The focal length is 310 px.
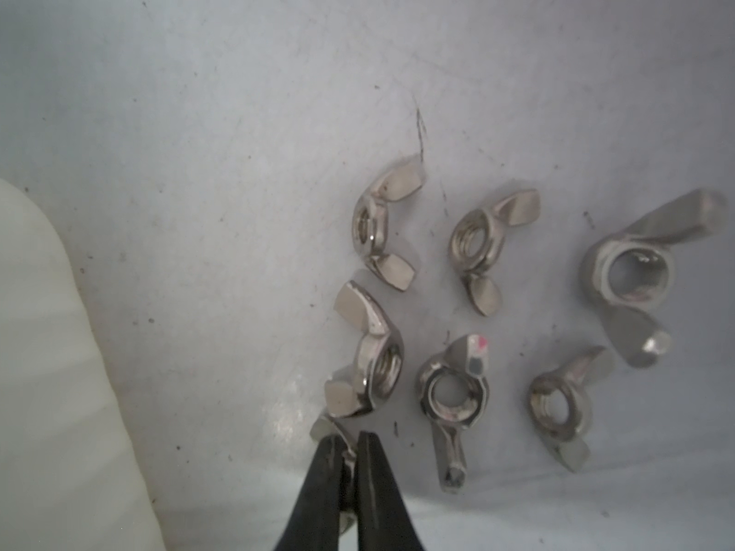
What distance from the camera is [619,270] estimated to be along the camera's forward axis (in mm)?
88

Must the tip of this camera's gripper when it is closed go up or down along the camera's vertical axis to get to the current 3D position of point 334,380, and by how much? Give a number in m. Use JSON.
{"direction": "up", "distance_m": 0.020}

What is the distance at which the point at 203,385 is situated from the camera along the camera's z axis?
0.341 feet

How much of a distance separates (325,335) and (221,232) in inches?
1.83

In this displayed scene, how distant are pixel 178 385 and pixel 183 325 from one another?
0.020 m

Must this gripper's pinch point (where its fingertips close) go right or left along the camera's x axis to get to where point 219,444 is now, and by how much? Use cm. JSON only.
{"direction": "left", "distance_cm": 4.8}

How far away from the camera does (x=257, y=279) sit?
0.099 meters

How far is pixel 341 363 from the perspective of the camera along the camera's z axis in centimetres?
9.9

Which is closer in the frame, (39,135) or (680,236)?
(680,236)

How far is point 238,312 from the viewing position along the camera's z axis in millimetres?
101

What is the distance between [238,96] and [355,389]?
0.300 ft

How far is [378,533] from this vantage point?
0.061m

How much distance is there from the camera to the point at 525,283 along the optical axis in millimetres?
92

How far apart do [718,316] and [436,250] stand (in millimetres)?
77

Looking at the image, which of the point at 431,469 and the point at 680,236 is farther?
the point at 431,469

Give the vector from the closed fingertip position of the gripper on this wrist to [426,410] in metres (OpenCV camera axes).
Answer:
(0.021, -0.013, -0.002)

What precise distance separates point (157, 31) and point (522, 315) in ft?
0.467

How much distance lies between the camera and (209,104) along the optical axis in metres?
0.097

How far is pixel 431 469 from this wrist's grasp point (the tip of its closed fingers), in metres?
0.025

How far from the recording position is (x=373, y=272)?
0.092 m

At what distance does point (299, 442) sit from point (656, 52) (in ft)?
0.483

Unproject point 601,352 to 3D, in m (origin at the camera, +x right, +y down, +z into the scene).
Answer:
(0.064, 0.020, 0.088)

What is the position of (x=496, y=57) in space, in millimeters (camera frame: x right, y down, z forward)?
(36, -57, 89)

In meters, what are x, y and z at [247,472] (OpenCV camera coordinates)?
(-0.042, 0.064, 0.105)
